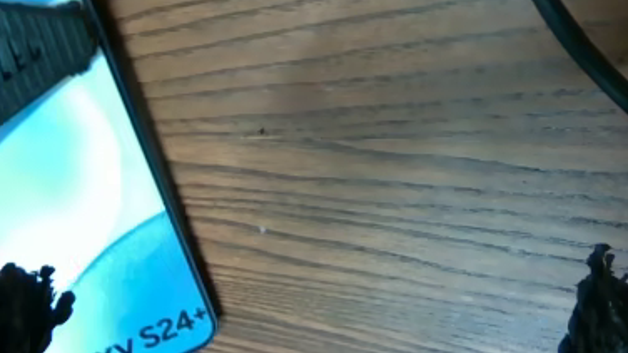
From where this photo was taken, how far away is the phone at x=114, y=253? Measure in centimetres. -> 19.6 cm
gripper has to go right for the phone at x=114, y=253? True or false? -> false
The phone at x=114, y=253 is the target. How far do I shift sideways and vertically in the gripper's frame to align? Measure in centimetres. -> left: 7.3 cm, then down: 6.1 cm
